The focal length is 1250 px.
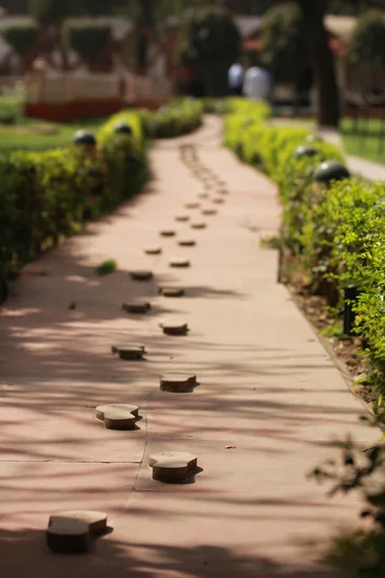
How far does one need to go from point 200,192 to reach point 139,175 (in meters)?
1.49

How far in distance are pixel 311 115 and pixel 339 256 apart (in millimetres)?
44239

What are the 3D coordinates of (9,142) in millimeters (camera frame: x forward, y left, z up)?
(30290, 4431, 3542)

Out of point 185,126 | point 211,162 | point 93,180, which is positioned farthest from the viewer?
point 185,126

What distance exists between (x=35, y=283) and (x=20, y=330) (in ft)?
6.38

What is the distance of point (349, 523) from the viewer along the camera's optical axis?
4395 millimetres

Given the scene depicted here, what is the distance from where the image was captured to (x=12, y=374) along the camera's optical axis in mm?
6780

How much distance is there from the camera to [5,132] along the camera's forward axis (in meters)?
34.2

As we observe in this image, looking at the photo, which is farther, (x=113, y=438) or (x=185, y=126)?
(x=185, y=126)

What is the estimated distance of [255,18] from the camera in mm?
78141

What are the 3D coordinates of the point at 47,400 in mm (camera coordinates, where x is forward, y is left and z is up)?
(6207, 720, -554)

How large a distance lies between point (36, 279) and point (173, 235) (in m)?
3.21

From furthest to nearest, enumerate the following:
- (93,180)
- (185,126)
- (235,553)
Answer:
(185,126)
(93,180)
(235,553)

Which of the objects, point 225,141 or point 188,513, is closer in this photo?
point 188,513

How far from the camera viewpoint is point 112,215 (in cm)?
1556

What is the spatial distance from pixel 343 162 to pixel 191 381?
21.7 ft

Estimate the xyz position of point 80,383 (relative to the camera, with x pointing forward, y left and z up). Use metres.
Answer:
(6.57, 0.59, -0.50)

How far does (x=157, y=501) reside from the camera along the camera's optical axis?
183 inches

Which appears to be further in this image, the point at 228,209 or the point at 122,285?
the point at 228,209

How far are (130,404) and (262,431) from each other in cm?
75

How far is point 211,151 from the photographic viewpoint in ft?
93.9

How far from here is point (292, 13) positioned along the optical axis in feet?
180

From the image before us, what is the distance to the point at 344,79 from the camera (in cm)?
6511
